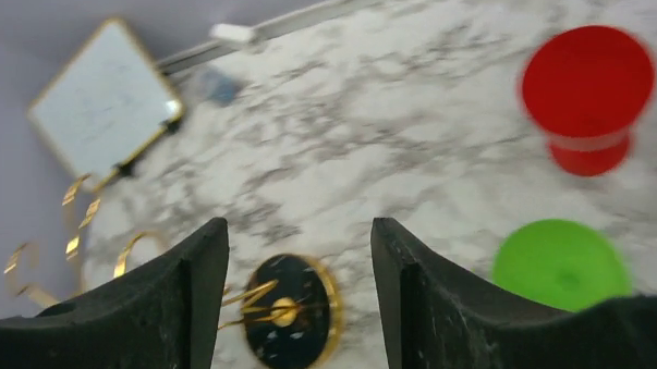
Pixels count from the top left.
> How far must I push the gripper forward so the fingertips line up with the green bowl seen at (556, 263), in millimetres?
50
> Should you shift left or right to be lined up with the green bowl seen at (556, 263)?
right
